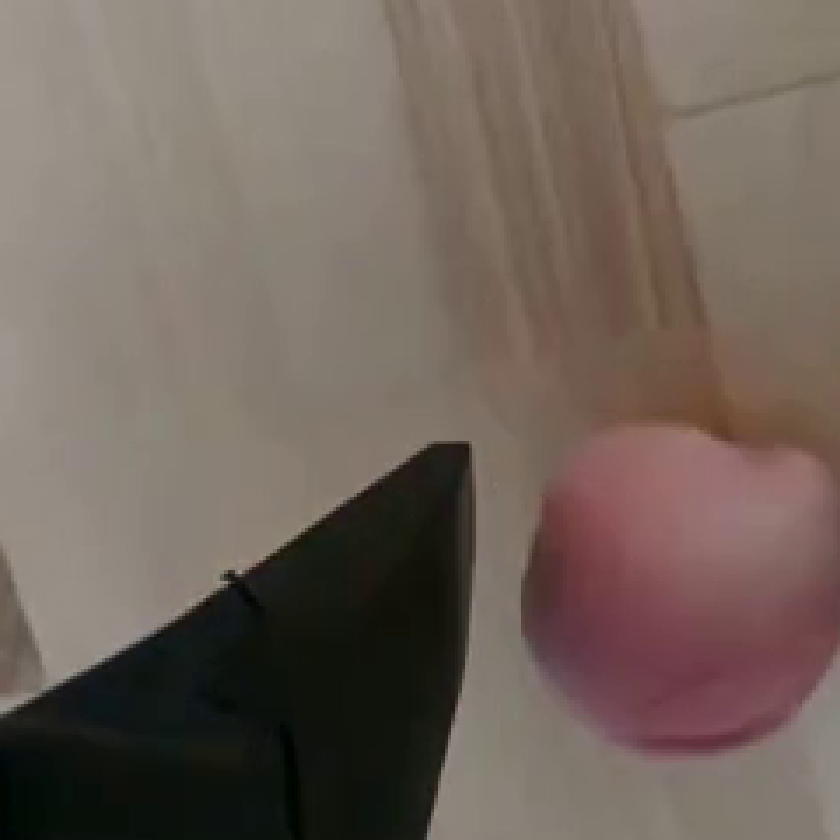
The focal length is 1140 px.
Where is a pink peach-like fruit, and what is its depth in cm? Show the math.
Pixel: (684, 582)
Edge pixels: (655, 750), (722, 439)
Apparent size = sqrt((722 - 655)**2 + (750 - 439)**2) = 318 px
Physical size ~ 2.8 cm
Depth = focal length * physical size / apparent size = 1140 * 2.8 / 318 = 10.0 cm
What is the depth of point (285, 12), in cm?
11.9
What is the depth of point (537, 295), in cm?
12.0
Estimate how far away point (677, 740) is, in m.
0.10
